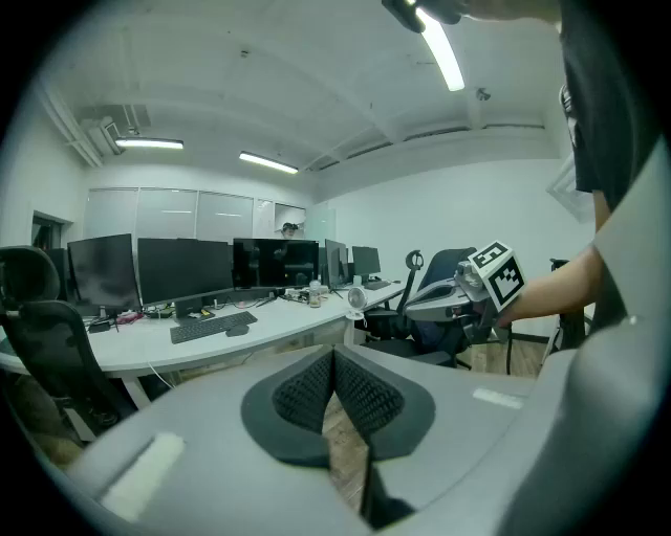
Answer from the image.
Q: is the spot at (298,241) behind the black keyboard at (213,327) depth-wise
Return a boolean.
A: True
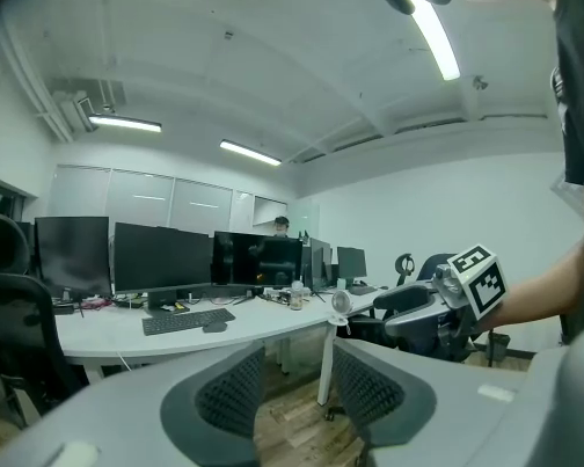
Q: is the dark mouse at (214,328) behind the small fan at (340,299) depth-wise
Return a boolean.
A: False
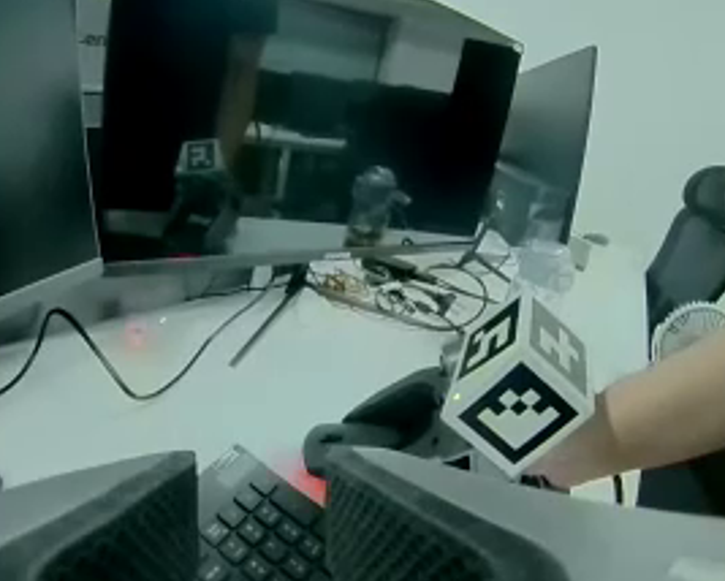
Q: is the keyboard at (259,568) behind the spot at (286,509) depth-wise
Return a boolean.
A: False
